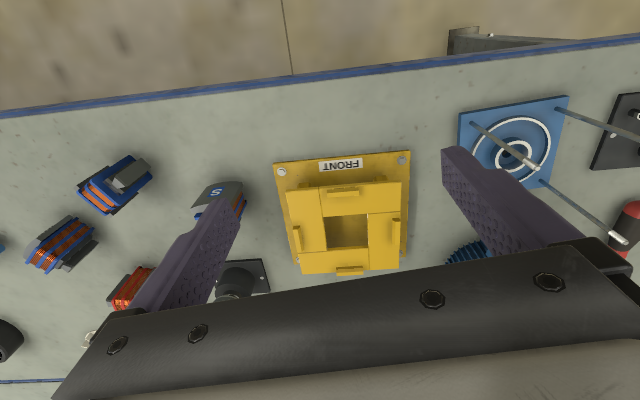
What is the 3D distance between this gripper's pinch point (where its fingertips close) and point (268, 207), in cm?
31.0

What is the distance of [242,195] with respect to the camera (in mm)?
427

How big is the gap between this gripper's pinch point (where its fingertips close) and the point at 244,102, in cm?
26.7

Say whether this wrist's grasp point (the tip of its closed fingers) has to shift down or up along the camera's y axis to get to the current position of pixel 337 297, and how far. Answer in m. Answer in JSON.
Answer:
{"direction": "down", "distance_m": 0.026}

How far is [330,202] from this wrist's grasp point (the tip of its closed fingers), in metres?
0.227

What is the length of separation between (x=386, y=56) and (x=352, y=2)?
0.210 meters

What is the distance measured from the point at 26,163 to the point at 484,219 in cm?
58.5

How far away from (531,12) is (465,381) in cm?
132.9

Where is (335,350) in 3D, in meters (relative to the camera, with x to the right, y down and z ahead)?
(0.003, 0.027, 0.053)

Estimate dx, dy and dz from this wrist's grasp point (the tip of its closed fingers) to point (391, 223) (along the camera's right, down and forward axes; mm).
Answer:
(91, 37, 242)

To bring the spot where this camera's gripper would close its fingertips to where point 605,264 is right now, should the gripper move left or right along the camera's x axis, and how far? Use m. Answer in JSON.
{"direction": "right", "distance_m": 0.058}

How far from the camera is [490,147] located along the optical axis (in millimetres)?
379

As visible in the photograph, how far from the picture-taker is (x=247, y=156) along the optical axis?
407 millimetres

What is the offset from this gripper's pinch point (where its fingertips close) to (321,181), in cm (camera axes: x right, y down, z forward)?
(-0.4, -2.1, 26.2)

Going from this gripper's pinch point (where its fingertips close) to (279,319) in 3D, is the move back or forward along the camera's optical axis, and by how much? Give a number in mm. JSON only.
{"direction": "back", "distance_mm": 91}

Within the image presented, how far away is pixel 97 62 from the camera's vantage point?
3.580ft

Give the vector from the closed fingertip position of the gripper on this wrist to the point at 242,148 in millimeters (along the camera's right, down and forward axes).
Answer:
(-113, -66, 248)

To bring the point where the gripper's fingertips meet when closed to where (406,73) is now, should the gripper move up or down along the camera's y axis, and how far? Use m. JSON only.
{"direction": "up", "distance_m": 0.146}

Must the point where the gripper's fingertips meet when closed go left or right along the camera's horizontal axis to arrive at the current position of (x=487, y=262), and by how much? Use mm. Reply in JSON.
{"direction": "right", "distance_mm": 29}

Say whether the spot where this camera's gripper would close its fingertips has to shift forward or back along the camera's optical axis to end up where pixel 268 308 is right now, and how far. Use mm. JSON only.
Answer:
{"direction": "back", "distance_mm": 88}
